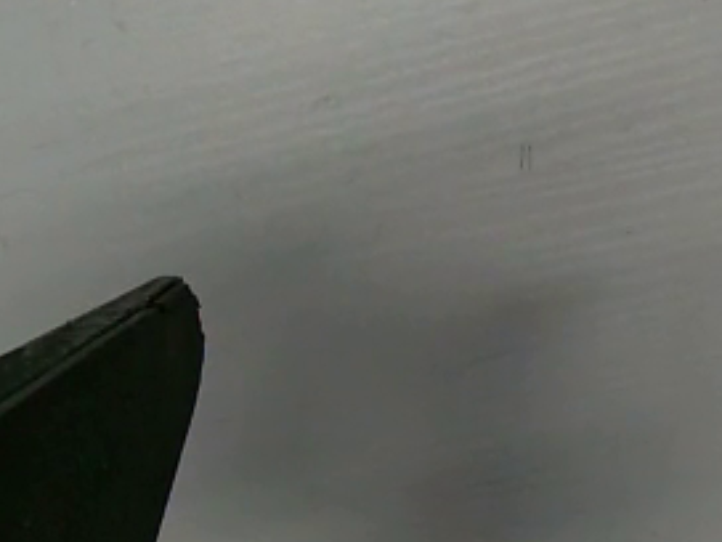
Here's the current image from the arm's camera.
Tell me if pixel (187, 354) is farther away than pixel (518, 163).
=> No
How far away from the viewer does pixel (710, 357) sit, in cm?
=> 26.3
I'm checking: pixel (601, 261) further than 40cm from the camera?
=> No
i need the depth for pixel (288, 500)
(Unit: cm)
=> 27.4
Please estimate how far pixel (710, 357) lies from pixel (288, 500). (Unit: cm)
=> 11.4
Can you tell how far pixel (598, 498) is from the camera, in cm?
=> 27.4
